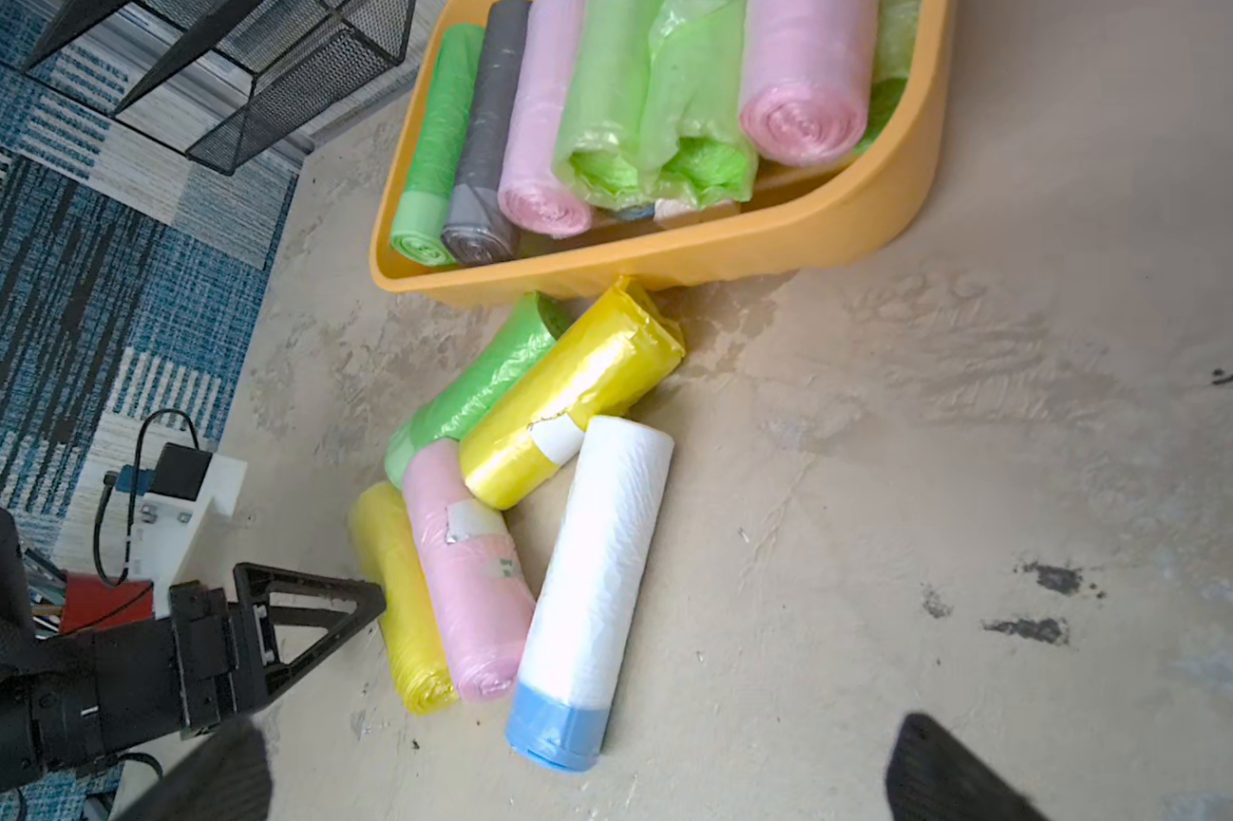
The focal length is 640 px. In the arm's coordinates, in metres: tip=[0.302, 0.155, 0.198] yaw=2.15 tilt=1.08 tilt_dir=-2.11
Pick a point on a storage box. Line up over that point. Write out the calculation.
Storage box: pixel (807, 230)
Where the gripper would land: (915, 748)
Offset right in the image ~ 0.014 m, ignoring height (the point only appears left of the landing spot because of the viewpoint)
Offset up in the image ~ 0.163 m
Image right, in the arm's axes = (cos(yaw), sin(yaw)) = (cos(2.15), sin(2.15)) = (-0.547, 0.837)
Image up, in the arm's axes = (-sin(yaw), cos(yaw)) = (-0.837, -0.547)
Move = offset right * image right + offset up * image up = 0.014 * (-0.547, 0.837) + 0.163 * (-0.837, -0.547) = (-0.144, -0.077) m
Target = tip + move = (0.302, 0.155) + (-0.144, -0.077) = (0.158, 0.078) m
Distance to move = sqrt((-0.144)**2 + (-0.077)**2) = 0.163 m
Lined up already (within 0.02 m)? 0.163 >= 0.02, so no
